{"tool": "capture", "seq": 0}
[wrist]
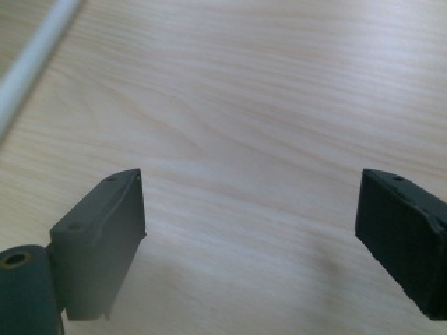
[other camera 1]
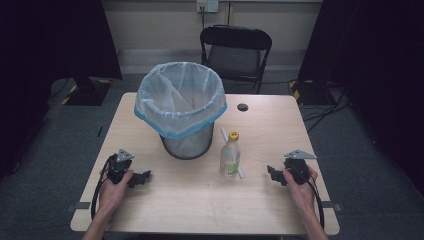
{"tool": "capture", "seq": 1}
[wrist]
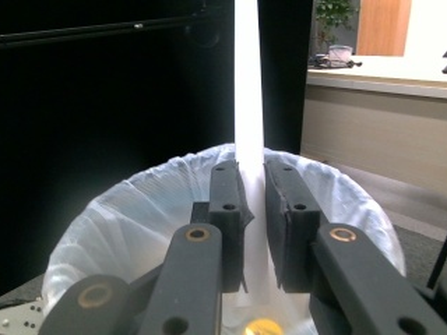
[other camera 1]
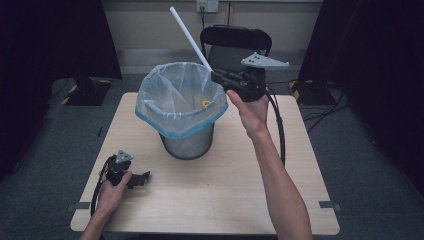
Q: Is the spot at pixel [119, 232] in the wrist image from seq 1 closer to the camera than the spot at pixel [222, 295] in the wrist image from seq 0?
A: No.
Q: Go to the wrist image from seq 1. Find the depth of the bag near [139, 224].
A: 29.6 cm.
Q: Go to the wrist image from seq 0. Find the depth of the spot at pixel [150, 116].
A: 15.9 cm.
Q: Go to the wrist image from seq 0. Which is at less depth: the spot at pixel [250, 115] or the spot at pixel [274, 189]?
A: The spot at pixel [274, 189].
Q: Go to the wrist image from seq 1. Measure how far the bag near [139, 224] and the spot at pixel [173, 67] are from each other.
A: 86.8 cm.
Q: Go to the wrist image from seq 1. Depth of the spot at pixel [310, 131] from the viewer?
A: 180.5 cm.
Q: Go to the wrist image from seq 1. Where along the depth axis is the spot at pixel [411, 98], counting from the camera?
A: 134.1 cm.
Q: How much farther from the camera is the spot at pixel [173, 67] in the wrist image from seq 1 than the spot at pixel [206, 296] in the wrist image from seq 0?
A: 94.4 cm.
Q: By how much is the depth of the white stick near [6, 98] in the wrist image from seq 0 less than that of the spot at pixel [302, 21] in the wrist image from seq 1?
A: 109.7 cm.
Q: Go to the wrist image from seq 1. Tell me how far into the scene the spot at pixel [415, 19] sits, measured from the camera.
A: 256.8 cm.
